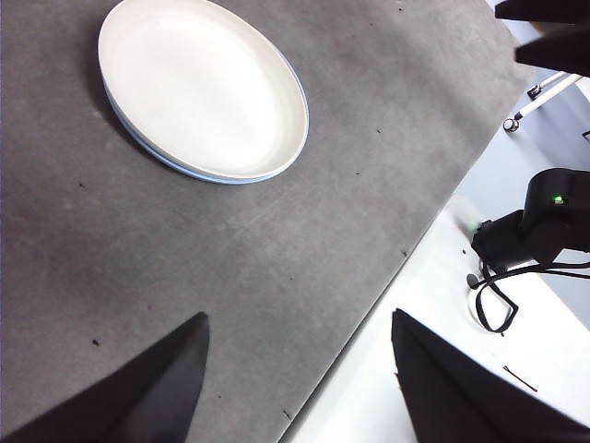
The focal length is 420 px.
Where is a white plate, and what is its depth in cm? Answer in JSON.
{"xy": [204, 88], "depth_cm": 41.9}
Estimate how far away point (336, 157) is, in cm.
47.9
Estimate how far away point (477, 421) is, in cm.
7.3
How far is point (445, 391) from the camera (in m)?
0.08
